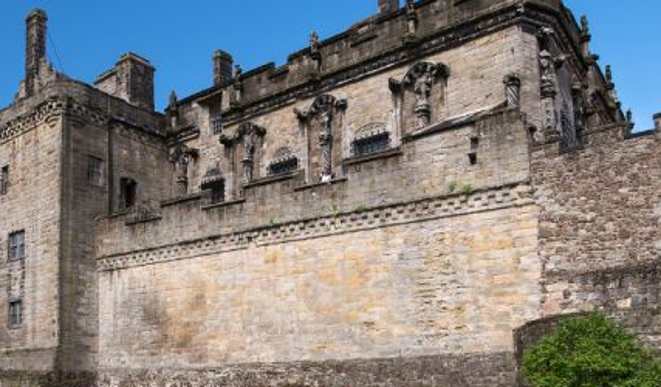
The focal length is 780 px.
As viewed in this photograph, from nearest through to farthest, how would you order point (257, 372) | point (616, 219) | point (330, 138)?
point (616, 219), point (257, 372), point (330, 138)

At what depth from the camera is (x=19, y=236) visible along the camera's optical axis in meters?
27.3

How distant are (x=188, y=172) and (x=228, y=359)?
30.8 ft

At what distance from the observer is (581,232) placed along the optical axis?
1889cm

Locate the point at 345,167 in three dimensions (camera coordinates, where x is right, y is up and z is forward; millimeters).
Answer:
(394, 686, 22492)

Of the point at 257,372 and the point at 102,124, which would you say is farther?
the point at 102,124

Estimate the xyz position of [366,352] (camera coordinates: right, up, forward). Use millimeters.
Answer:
(946, -4291, 20855)

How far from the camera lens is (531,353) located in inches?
508

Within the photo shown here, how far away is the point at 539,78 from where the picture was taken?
76.5 feet

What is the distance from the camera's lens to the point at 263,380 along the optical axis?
2238 cm

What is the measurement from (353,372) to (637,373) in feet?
33.2

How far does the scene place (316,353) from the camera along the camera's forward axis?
21655 millimetres

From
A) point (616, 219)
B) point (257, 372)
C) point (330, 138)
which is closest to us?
point (616, 219)

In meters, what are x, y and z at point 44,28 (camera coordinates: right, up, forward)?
(-10.90, 6.23, 29.52)

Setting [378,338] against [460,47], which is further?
[460,47]

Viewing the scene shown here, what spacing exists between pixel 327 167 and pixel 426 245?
7.20 meters

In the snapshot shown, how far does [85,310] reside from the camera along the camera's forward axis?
2602 centimetres

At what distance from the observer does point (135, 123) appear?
96.6ft

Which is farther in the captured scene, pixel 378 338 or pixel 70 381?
pixel 70 381

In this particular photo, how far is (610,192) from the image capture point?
61.9ft

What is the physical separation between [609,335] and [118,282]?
59.0ft

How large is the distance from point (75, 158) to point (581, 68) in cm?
1761

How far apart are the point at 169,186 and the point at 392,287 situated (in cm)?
1279
